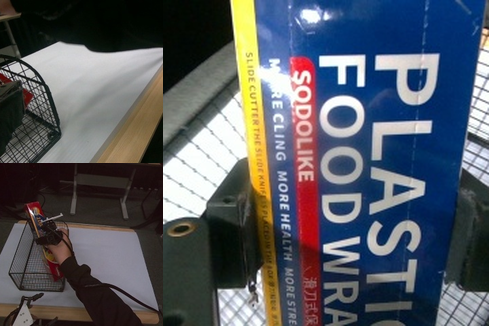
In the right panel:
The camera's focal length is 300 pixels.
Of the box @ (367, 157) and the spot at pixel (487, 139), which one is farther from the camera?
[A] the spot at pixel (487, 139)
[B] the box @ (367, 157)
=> [A]
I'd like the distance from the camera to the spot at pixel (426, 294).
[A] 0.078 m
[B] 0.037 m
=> [A]
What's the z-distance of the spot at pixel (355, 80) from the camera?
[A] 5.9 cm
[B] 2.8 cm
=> [A]
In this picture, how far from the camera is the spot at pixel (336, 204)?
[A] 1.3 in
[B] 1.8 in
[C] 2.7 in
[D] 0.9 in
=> [C]
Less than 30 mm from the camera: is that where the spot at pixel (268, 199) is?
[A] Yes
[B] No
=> [B]
